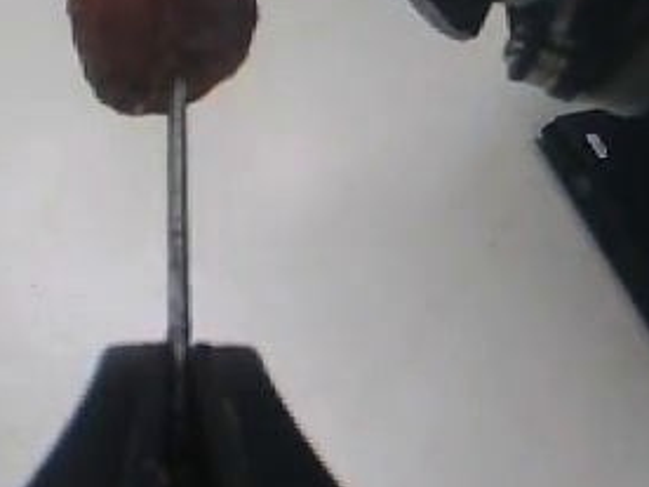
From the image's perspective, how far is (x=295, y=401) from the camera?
43.1cm

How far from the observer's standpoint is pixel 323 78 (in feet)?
1.82

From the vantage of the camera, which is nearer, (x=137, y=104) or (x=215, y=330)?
(x=137, y=104)

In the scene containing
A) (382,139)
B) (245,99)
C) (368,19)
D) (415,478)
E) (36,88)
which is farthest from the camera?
(368,19)

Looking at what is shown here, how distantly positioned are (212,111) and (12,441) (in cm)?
18.7

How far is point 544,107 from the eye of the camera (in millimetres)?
730

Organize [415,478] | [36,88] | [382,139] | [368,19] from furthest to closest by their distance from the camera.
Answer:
[368,19] → [382,139] → [415,478] → [36,88]

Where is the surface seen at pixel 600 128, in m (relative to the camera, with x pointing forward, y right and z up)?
(0.717, 0.163, 0.070)

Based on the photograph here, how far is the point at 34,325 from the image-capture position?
0.35 metres

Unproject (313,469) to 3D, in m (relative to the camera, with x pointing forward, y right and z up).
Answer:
(0.093, -0.001, -0.017)

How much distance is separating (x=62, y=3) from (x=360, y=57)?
0.645 ft

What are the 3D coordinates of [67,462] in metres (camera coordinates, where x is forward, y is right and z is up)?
(0.091, -0.020, -0.017)

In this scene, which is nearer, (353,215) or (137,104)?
(137,104)

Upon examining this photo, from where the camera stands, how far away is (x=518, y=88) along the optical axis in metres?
0.71

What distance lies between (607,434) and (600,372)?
36 millimetres

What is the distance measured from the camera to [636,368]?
0.64m

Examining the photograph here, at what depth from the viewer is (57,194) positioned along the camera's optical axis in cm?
38.8

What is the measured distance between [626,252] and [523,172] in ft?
0.24

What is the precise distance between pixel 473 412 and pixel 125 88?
1.342 feet

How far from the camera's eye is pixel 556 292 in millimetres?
619

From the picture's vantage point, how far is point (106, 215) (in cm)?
40.1

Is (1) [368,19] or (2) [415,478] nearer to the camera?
(2) [415,478]
